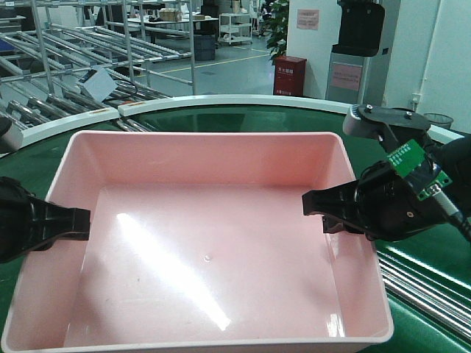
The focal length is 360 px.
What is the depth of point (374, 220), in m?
0.334
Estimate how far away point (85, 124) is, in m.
1.506
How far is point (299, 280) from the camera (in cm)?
42.8
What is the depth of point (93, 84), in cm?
196.7
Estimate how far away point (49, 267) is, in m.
0.361
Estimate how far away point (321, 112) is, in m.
1.677
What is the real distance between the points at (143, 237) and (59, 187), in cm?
11.9
